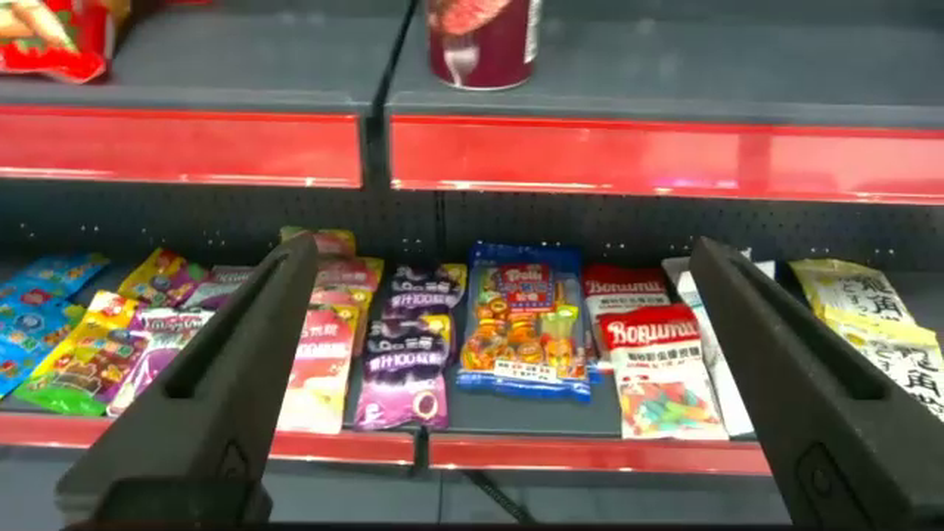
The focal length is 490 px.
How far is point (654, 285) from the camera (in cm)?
69.1
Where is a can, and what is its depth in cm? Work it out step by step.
Location: (483, 30)
Edge pixels: (429, 44), (537, 44)
Apparent size = 537 - 429 = 108 px
Physical size ≈ 6.1 cm
Distance from the camera = focal length · physical size / apparent size = 490 · 6.1 / 108 = 27.7 cm
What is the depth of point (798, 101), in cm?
27.0
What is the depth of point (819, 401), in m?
0.080
